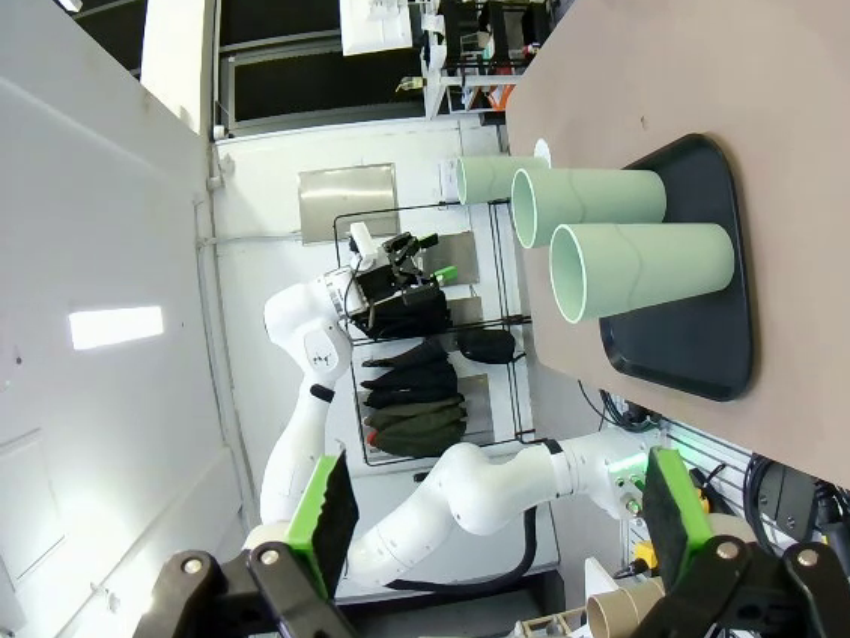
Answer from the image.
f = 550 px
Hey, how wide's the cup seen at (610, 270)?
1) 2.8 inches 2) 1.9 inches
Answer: 1
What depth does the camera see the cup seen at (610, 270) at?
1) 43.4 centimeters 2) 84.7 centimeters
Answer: 1
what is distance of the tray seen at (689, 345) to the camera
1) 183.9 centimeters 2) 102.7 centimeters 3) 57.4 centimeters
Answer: 3
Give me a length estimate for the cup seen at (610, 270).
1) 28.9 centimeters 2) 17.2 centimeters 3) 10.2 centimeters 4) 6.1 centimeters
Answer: 2
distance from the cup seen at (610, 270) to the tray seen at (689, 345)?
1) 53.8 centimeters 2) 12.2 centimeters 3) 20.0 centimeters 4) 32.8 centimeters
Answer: 3
